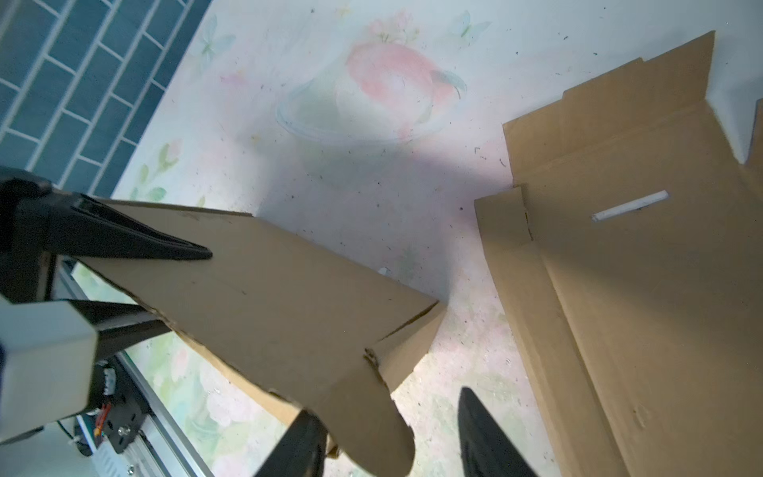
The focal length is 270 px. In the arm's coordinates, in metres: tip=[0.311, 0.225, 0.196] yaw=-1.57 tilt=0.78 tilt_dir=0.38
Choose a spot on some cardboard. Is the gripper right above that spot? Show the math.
Cardboard: at (632, 297)
Spot straight below the gripper: (450, 350)
Error right in the picture ≈ 0.150 m
Error up in the picture ≈ 0.044 m
Picture right, in the arm's axes = (cos(yaw), sin(yaw)) = (cos(-1.57), sin(-1.57)) = (0.001, -1.000)
Picture up, in the arm's axes = (-sin(yaw), cos(yaw)) = (1.000, 0.001)
Move = error right × picture right + error up × picture up = 0.150 × (0.001, -1.000) + 0.044 × (1.000, 0.001) = (0.044, -0.150) m
New position = tip + move = (0.311, 0.225) + (0.044, -0.150) = (0.355, 0.075) m
Length of the move = √(0.044² + (-0.150)²) = 0.156 m
Lined up (within 0.02 m)? 0.156 ≥ 0.02, so no
